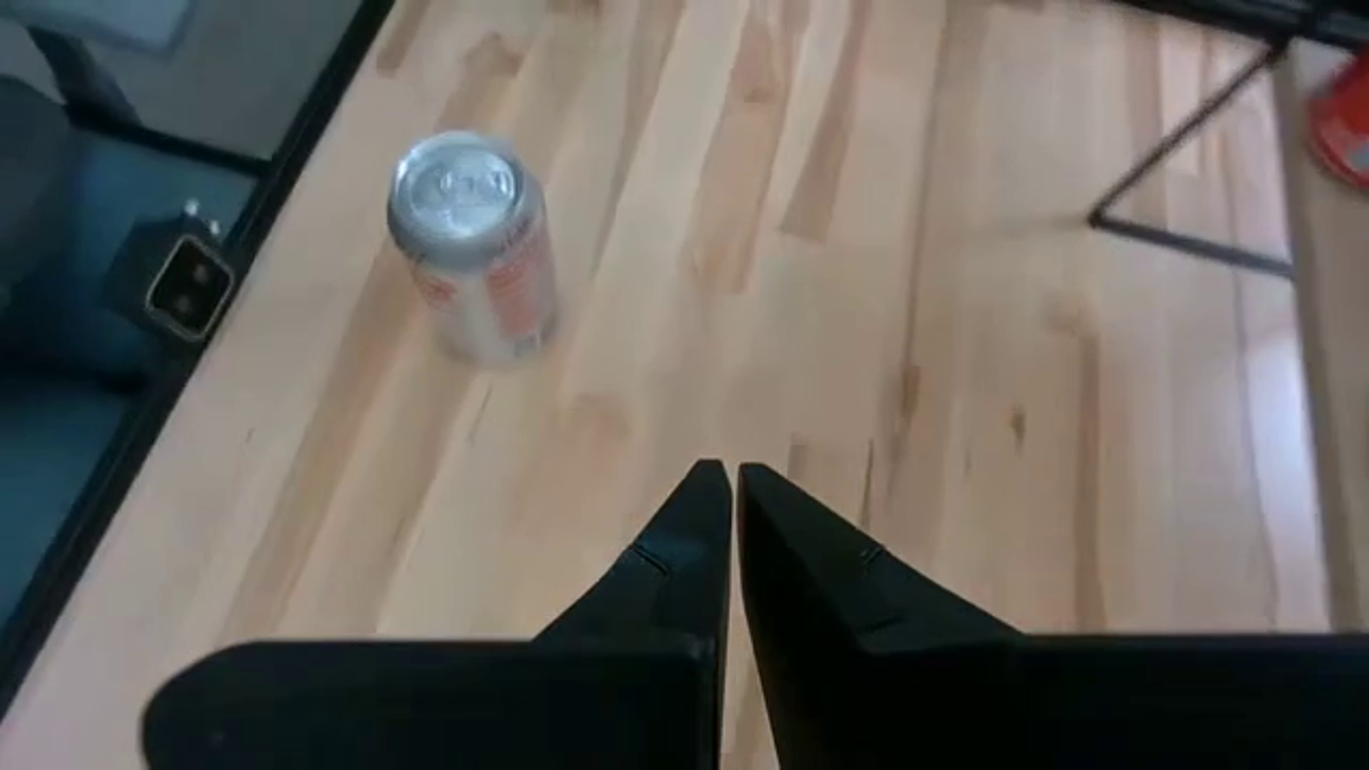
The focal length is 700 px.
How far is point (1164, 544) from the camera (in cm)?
37.9
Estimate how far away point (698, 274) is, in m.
0.412
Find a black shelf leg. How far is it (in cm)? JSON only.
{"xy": [1201, 244], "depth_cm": 45.3}
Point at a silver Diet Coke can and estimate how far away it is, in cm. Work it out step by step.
Position in the image: (475, 244)
Endpoints: (414, 276), (546, 215)
Size in the image = √((546 − 414)² + (276 − 215)²) = 145 px
True size ≈ 6.1 cm
Distance = focal length × true size ÷ size in the image = 700 × 6.1 ÷ 145 = 29.4 cm
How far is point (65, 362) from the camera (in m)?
0.358
